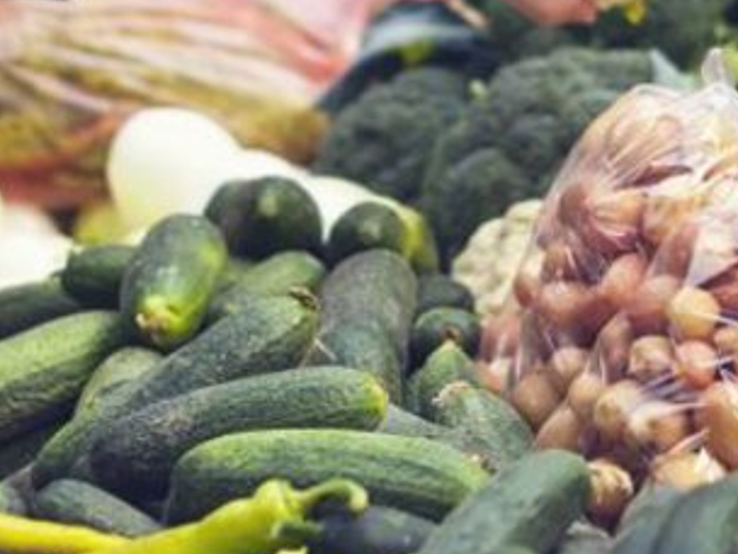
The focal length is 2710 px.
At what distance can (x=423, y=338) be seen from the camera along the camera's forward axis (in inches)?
115

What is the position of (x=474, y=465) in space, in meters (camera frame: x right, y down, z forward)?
(0.09, 0.16, 2.38)

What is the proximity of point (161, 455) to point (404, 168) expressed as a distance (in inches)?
59.0

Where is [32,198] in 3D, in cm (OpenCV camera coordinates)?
(-57, -13, 461)

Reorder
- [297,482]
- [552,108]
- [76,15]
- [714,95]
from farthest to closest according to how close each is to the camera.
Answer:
[76,15], [552,108], [714,95], [297,482]

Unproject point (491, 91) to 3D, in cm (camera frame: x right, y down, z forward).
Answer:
(17, -26, 381)

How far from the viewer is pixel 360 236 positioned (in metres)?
3.12

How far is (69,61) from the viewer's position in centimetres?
455

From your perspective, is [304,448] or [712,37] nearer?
[304,448]

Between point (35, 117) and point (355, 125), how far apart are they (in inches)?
27.5

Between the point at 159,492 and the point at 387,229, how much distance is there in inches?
27.9

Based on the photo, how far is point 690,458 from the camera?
8.19ft

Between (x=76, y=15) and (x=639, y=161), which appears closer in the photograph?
(x=639, y=161)

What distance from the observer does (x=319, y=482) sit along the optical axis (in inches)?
92.7

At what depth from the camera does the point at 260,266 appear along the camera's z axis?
300cm

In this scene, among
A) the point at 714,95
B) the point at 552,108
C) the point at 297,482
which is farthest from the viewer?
the point at 552,108

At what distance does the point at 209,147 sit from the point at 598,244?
58.7 inches

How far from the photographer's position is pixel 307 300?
2.82 m

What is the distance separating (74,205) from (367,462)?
235 centimetres

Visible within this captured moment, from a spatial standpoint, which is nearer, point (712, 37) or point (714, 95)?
point (714, 95)

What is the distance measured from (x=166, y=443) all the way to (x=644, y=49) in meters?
1.72

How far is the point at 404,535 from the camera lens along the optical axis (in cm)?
217

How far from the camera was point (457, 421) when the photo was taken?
2641 mm
